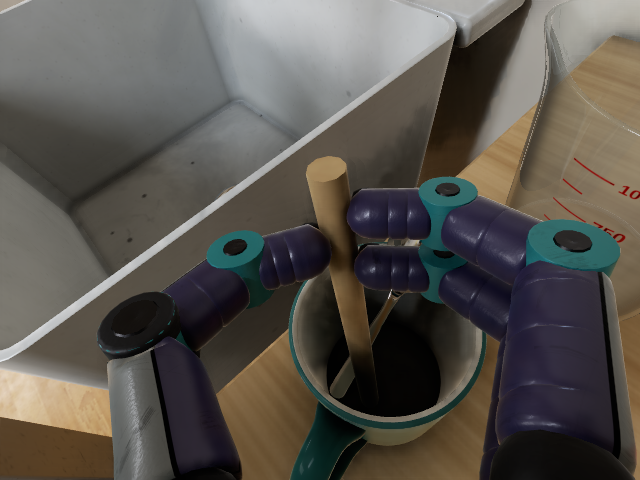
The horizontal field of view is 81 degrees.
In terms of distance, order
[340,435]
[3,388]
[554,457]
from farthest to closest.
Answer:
[3,388] → [340,435] → [554,457]

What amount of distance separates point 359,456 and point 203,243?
0.182m

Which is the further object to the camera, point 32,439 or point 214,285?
point 32,439

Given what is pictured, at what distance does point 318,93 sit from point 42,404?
1193 mm

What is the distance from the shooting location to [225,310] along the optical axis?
90 millimetres

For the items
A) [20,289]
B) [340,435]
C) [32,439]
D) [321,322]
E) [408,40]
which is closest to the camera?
[340,435]

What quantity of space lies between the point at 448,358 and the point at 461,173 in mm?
174

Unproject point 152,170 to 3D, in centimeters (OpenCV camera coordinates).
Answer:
(-34.7, -14.4, 77.2)

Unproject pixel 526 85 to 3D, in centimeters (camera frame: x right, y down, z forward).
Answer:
(27.4, -20.5, 49.5)

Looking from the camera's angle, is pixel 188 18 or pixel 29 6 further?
pixel 188 18

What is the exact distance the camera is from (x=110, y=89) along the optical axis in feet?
2.233

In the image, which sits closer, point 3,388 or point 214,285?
point 214,285

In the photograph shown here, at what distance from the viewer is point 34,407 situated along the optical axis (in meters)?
1.096

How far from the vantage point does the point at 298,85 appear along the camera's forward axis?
0.650m

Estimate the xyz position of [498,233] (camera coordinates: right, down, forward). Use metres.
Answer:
(0.036, -0.001, 0.076)

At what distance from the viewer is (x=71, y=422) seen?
1.058 m

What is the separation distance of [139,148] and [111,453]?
1.964 ft

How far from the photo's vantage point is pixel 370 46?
471mm

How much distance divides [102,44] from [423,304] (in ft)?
2.336

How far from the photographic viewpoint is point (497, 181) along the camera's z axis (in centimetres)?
30.4

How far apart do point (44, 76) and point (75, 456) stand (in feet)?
2.038

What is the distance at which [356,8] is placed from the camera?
0.452 m

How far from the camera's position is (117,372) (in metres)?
0.072
